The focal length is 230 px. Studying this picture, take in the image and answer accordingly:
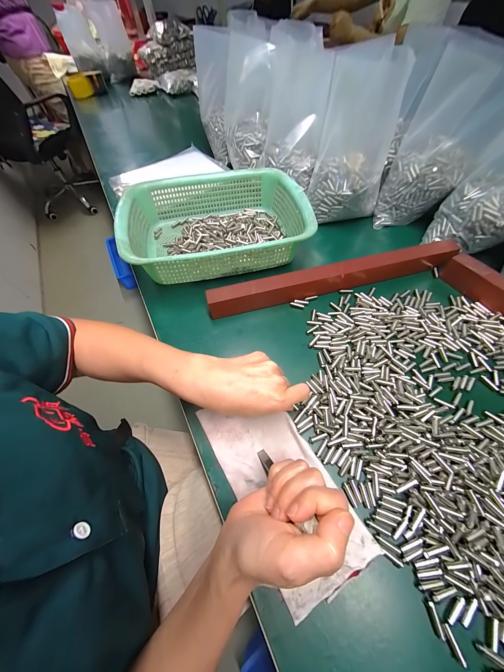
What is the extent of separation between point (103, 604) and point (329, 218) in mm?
556

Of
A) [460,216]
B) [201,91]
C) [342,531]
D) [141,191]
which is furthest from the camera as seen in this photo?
[201,91]

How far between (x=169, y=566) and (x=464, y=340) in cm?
46.5

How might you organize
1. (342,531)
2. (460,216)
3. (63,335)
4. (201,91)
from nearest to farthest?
(342,531)
(63,335)
(460,216)
(201,91)

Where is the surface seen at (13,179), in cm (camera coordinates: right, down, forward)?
(-171.9, -113.2, 168.6)

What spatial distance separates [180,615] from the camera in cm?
19.0

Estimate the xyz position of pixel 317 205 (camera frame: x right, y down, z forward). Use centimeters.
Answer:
(12.4, -24.7, 44.2)

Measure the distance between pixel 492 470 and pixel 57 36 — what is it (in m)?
2.98

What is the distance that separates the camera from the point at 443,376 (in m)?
0.29

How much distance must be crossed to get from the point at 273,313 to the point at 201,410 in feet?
0.57

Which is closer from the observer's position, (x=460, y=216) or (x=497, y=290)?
(x=497, y=290)

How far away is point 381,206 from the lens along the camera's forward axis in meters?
0.45

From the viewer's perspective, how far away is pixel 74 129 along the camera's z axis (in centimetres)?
167.4

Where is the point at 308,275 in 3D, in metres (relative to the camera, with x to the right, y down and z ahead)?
(0.083, -0.088, 0.341)

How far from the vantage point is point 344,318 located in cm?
33.8

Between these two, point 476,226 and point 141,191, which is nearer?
point 476,226

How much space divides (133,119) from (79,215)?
3.895ft

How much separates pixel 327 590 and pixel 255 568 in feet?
0.32

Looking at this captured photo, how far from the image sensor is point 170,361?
24.0 centimetres

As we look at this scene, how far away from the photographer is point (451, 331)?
318mm

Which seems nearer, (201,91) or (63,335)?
(63,335)

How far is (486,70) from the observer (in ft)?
0.94

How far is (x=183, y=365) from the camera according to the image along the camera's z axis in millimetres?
234
